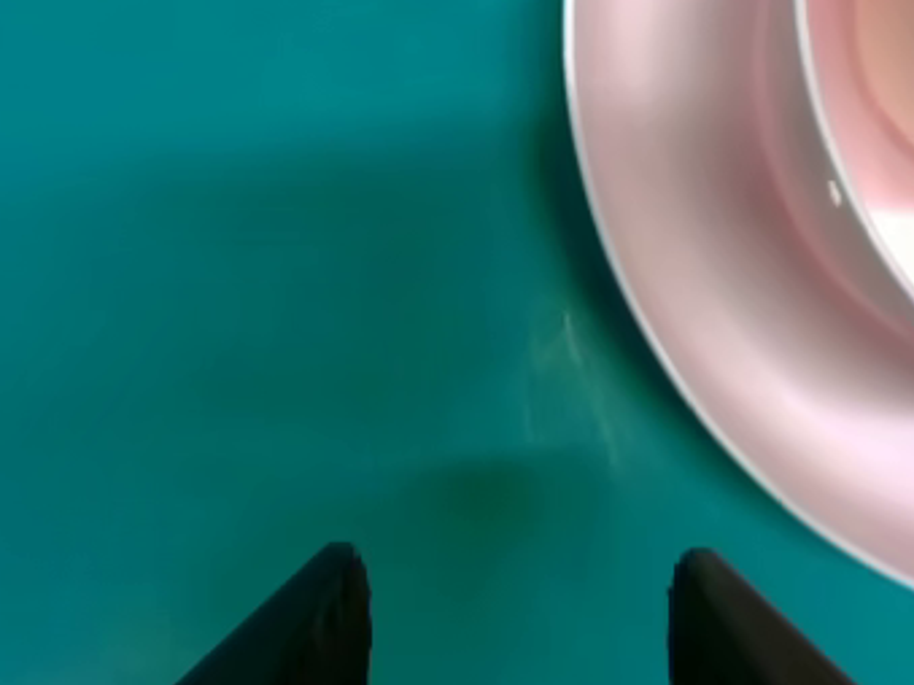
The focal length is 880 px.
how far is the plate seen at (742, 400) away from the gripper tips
approximately 6.1 centimeters
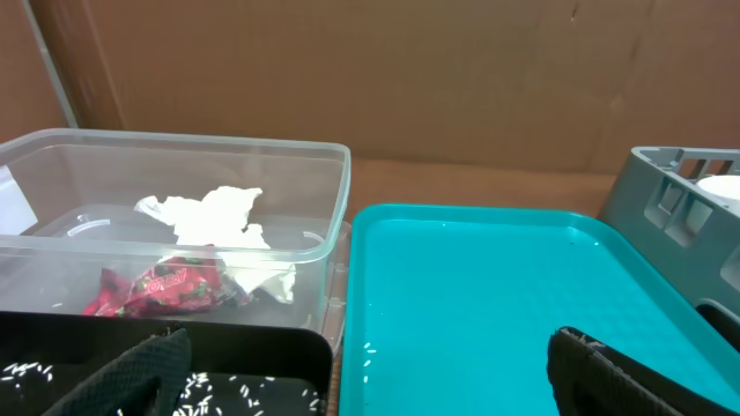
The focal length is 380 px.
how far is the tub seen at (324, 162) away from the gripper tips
approximately 29.7 centimeters
